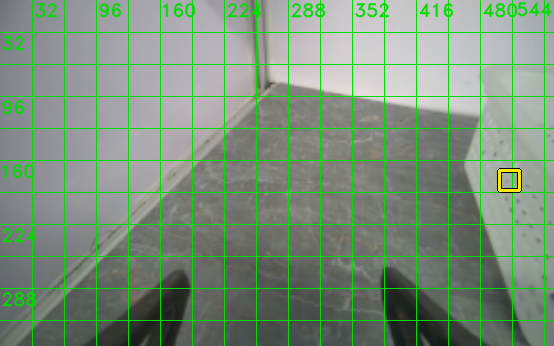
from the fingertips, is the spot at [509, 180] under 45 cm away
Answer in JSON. {"value": true}
